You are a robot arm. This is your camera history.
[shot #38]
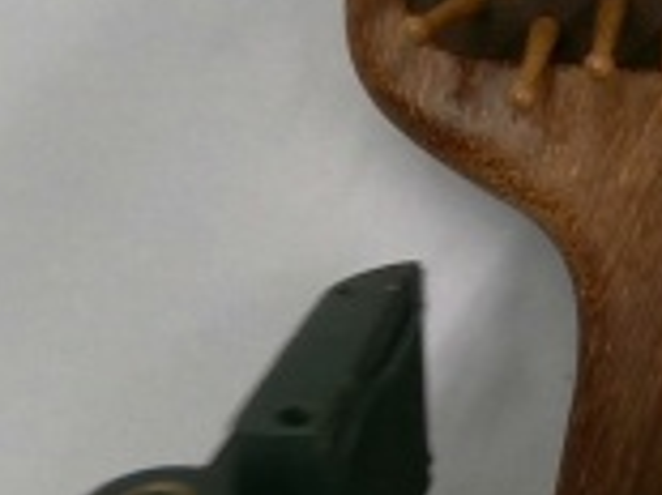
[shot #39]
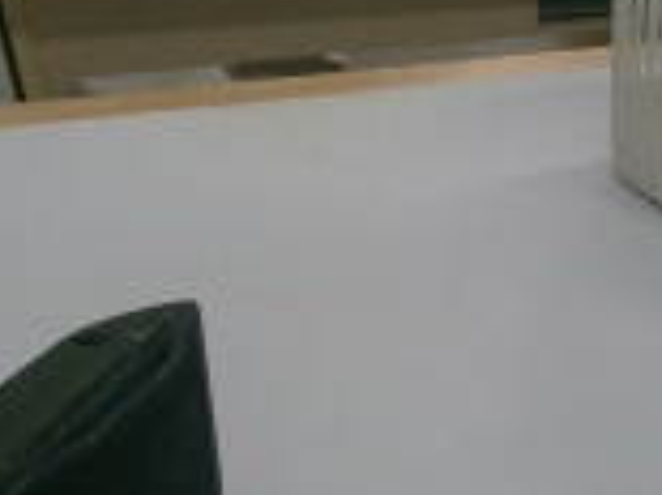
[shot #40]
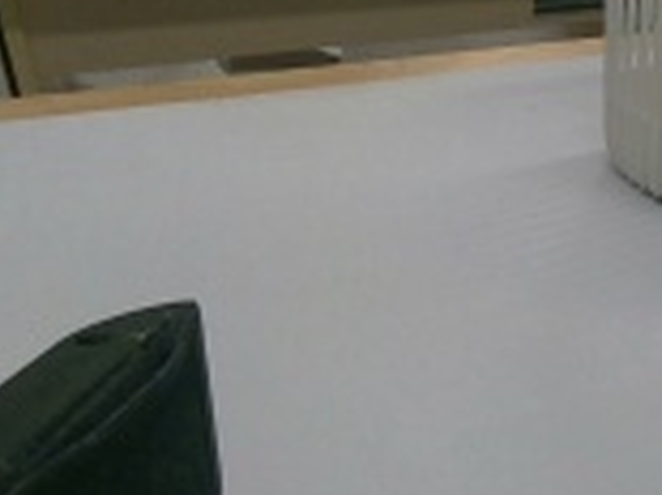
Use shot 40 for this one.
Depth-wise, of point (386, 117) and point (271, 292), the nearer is point (271, 292).
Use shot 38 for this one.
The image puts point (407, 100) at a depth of 94 mm.
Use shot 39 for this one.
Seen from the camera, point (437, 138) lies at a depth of 394 mm.
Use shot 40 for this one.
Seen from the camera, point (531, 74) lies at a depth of 453 mm.
